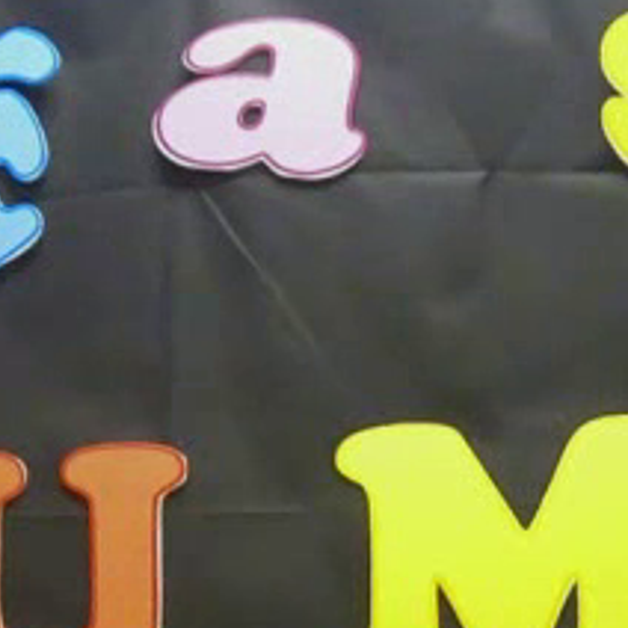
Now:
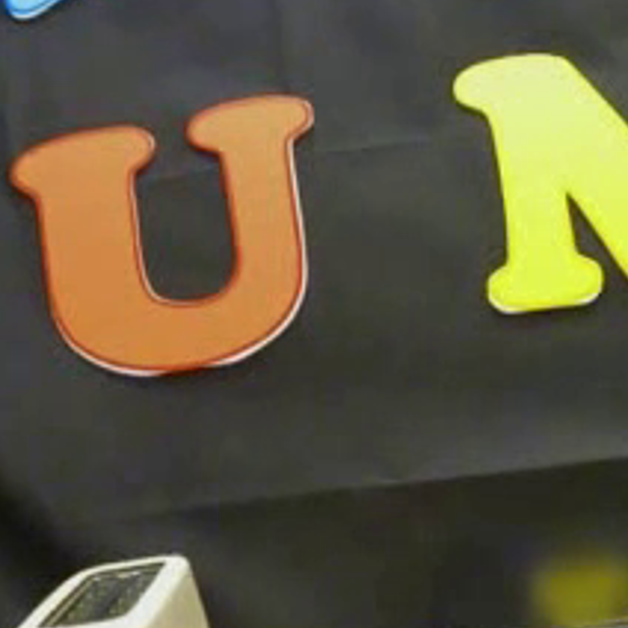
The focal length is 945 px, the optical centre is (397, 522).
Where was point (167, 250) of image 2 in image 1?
[25, 592]
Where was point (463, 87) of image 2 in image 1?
[346, 455]
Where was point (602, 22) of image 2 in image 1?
[503, 387]
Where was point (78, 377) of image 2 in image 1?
out of view
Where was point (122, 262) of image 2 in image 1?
out of view
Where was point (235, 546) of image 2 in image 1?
out of view
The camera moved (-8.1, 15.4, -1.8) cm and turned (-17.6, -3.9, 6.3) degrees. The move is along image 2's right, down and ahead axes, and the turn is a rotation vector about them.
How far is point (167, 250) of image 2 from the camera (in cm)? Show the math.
Same point in image 1: (25, 592)
Lens distortion: too large to triangulate
Depth by eye ≈ 91.8 cm
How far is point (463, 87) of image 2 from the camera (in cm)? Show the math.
Same point in image 1: (346, 455)
Lens distortion: too large to triangulate
Depth by eye ≈ 86.5 cm
